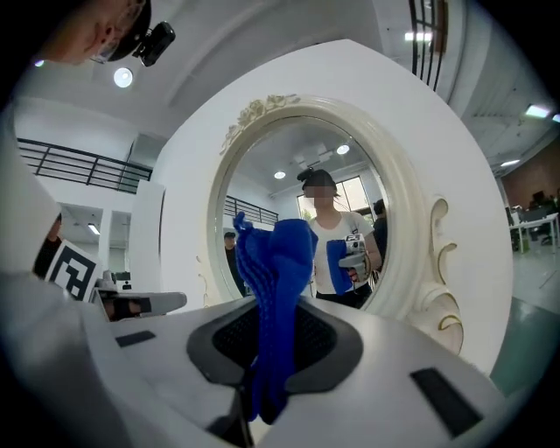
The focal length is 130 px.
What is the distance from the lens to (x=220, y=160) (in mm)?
387

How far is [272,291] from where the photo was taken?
0.084 m

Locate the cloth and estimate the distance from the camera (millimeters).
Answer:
[276, 290], 83 millimeters

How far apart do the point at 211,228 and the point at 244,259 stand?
353 millimetres

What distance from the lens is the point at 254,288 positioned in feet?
0.292

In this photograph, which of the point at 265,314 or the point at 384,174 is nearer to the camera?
the point at 265,314

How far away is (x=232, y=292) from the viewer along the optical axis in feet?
1.121

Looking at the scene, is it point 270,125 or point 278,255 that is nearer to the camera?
point 278,255

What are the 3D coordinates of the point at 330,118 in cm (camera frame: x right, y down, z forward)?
(10.6, -22.9, 22.1)

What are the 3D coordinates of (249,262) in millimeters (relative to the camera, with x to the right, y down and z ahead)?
(-22, 27, 96)

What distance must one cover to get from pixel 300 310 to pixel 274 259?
0.039 meters

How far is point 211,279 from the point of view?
34.5cm

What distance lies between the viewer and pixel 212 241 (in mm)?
386

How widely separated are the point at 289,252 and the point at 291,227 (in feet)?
0.066

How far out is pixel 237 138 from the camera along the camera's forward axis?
364mm

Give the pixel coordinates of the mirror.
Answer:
(297,149)

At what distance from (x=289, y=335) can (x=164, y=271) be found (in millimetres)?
1064

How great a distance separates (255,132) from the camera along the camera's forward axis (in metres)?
0.365

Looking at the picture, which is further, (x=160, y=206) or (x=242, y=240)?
(x=160, y=206)
